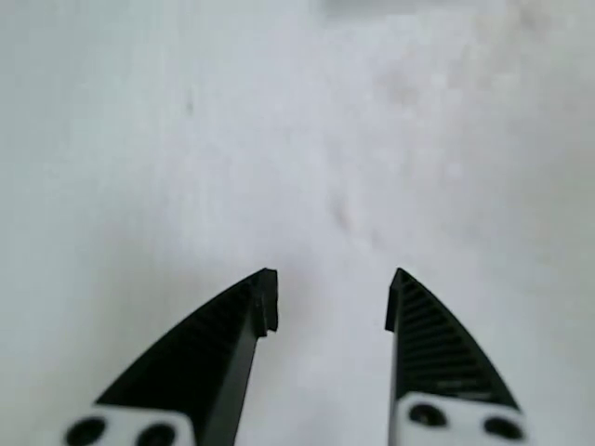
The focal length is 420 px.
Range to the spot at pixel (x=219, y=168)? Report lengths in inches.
8
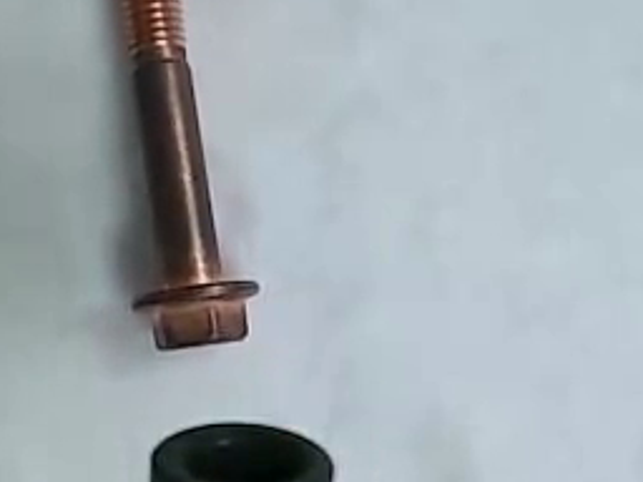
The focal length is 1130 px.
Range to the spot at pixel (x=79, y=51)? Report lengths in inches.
8
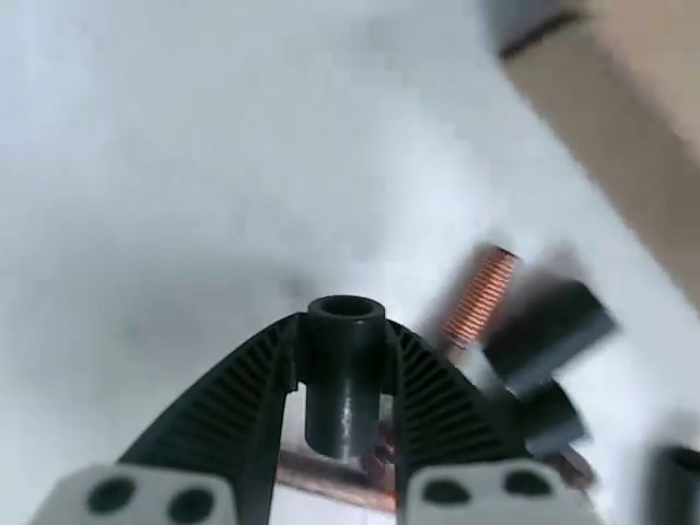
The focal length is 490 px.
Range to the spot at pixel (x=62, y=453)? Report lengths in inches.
6
